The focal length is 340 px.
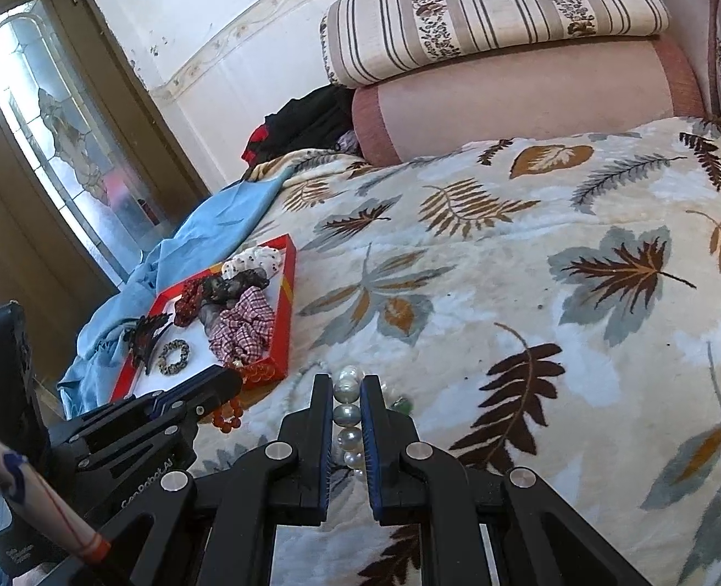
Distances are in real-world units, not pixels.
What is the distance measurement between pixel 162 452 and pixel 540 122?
27.87 inches

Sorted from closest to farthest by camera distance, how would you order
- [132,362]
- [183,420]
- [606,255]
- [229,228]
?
[183,420], [606,255], [132,362], [229,228]

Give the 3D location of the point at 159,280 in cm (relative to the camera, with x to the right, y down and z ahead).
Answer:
(-39.8, -2.7, 58.6)

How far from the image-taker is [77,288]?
0.866 m

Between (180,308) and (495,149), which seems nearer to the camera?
(180,308)

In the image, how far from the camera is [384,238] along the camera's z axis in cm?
41.6

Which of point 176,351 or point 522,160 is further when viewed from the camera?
point 522,160

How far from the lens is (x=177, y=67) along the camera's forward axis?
101.0 centimetres

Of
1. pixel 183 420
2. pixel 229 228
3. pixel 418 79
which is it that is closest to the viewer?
pixel 183 420

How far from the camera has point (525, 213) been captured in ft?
1.169

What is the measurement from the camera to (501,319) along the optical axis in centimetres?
26.6

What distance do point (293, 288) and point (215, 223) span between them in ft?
1.562

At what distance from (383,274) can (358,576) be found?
0.975 feet

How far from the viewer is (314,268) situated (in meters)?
0.447

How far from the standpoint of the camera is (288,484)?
6.6cm

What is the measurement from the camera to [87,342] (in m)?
0.522

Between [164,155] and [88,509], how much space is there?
145.6 cm

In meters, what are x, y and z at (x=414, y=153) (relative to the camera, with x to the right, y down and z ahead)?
(0.118, -0.299, 0.678)

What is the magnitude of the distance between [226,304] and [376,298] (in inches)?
7.17

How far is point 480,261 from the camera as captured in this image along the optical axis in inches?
13.06

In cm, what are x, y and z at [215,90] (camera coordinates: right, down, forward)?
(-55.3, -79.4, 105.5)

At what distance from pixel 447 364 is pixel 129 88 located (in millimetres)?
1539

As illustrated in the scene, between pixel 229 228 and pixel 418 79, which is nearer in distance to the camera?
pixel 418 79
